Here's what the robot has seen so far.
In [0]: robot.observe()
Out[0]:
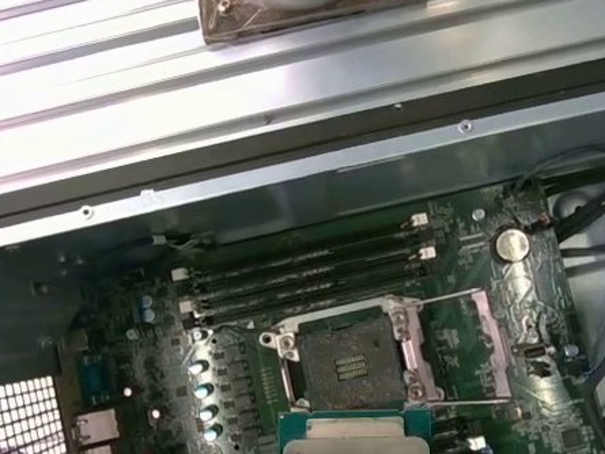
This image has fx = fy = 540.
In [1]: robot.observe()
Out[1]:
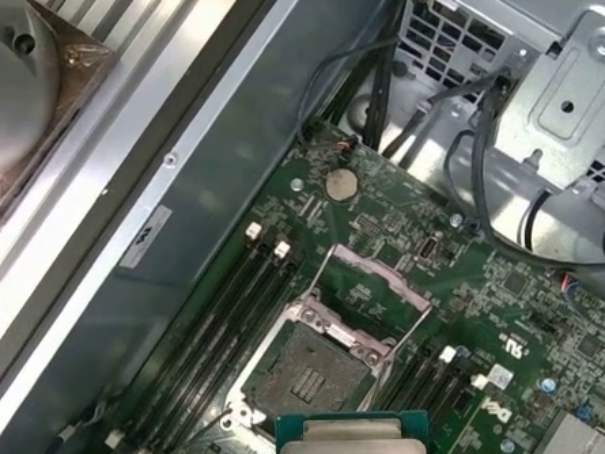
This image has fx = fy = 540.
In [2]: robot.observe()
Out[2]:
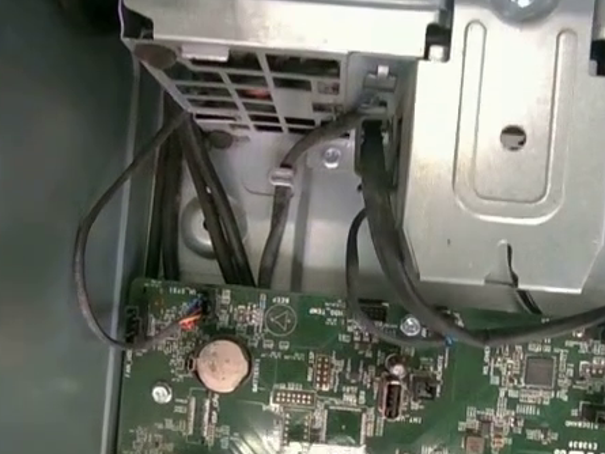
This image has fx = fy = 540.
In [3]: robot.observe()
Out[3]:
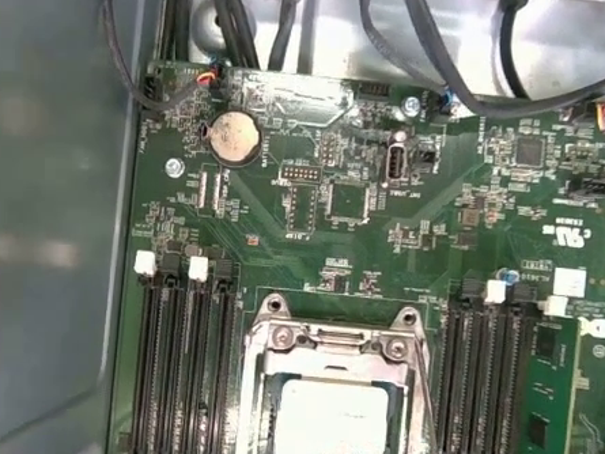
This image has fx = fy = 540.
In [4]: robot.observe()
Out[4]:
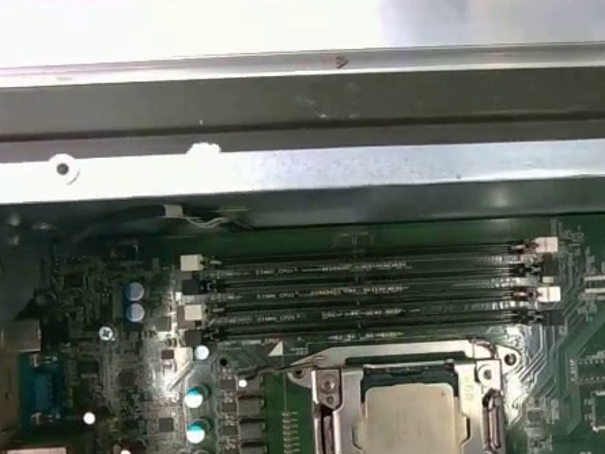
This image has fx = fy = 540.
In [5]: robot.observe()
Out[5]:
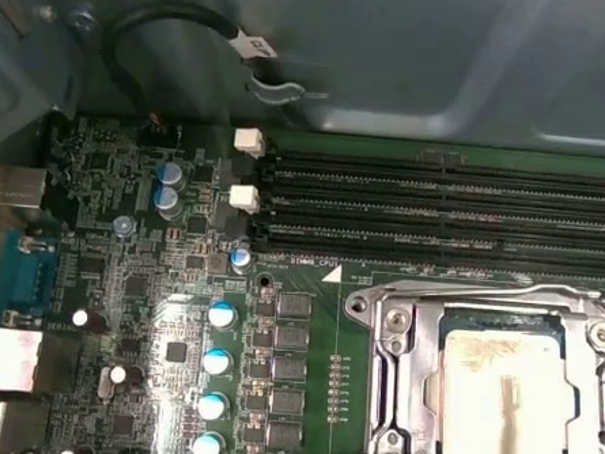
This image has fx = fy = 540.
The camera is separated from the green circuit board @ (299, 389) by 17.1 centimeters.
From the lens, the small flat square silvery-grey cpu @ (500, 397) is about 16.4 centimeters away.
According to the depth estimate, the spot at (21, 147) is 18.1 centimeters from the camera.
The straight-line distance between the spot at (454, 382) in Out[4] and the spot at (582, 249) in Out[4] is 8.4 centimeters.
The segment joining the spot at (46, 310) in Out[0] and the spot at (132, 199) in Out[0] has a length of 10.9 centimeters.
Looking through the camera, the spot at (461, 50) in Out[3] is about 24.3 centimeters away.
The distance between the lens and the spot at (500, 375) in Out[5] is 16.6 centimeters.
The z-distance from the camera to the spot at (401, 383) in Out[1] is 31.4 centimeters.
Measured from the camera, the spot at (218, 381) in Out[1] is 32.3 centimeters away.
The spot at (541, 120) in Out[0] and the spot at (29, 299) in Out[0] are 23.0 centimeters apart.
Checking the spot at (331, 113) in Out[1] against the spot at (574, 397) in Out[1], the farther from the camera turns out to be the spot at (331, 113) in Out[1].
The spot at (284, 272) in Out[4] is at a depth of 23.5 centimeters.
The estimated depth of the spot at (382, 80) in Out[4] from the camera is 8.9 centimeters.
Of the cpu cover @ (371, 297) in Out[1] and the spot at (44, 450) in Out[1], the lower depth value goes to the spot at (44, 450) in Out[1].
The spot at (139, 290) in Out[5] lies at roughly 18.1 centimeters from the camera.
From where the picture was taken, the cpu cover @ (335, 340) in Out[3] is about 21.4 centimeters away.
